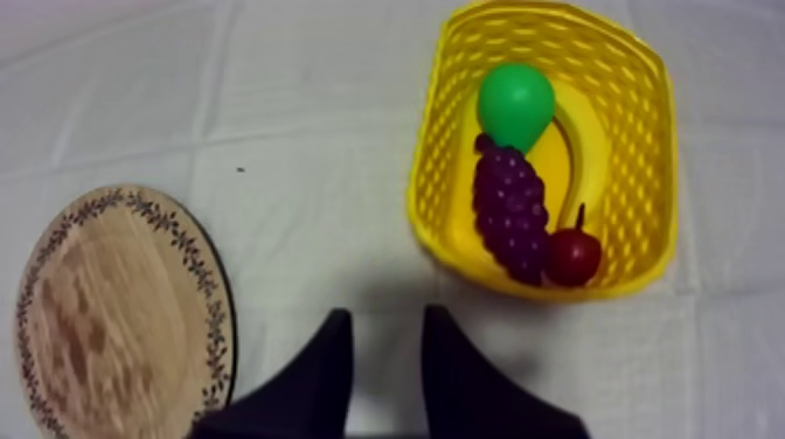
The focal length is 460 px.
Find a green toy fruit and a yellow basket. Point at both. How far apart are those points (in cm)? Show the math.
Green toy fruit: at (516, 100), depth ≈ 32.8 cm
Yellow basket: at (549, 35), depth ≈ 33.2 cm
Difference in the image plane ≈ 6.7 cm
Depth difference = 33.2 - 32.8 = 0.4 cm
Total distance = √(difference in the image plane² + depth difference²) = √(6.7² + 0.4²) = 6.7 cm
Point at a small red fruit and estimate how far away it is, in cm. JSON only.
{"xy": [574, 258], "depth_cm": 30.2}
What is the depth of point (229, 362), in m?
0.338
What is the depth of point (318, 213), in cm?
38.0
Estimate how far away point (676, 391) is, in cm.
31.6
